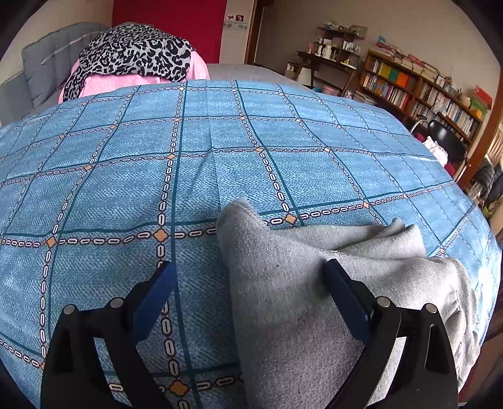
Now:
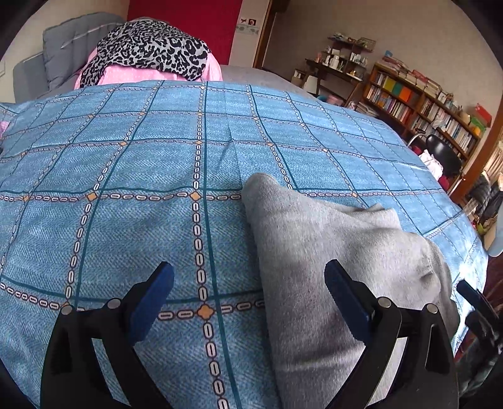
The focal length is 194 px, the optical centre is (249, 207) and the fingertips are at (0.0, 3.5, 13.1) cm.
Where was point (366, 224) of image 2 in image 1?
[389, 263]
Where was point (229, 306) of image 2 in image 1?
[207, 383]
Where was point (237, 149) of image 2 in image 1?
[217, 161]
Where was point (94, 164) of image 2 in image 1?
[56, 197]
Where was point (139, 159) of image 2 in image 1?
[99, 188]
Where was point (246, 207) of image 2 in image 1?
[222, 252]
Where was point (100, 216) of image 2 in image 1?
[59, 267]
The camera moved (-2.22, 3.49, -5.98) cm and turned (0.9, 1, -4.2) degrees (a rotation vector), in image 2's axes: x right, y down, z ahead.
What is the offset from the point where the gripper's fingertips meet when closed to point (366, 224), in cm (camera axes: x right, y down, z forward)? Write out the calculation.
In image 1: (389, 263)
Lens distortion: too large to triangulate
Depth ≈ 17.6 cm
Right of the camera ≈ 12.3 cm
Down from the camera ≈ 1.7 cm
Offset = (right, down, depth) − fingertips = (12.3, 1.7, 17.6) − (0.0, 3.5, 13.1) = (12.3, -1.8, 4.5) cm
Between the fingers? no
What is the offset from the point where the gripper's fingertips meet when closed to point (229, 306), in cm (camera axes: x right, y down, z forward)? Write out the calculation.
In image 1: (207, 383)
Lens distortion: too large to triangulate
Depth ≈ 14.6 cm
Right of the camera ≈ -1.6 cm
Down from the camera ≈ 8.2 cm
Offset = (right, down, depth) − fingertips = (-1.6, 8.2, 14.6) − (0.0, 3.5, 13.1) = (-1.6, 4.7, 1.5) cm
Between the fingers? no
